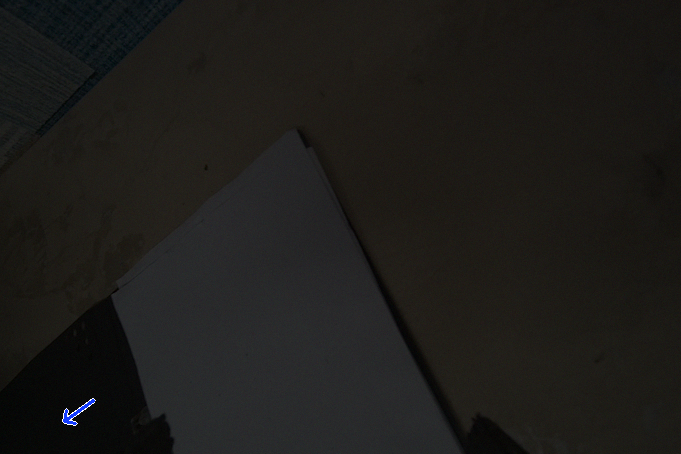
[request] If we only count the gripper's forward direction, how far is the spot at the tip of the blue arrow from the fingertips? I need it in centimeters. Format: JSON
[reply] {"estimate_cm": 14.3}
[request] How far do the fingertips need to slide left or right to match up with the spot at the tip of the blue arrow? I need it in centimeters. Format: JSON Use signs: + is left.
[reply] {"left_cm": 24.7}
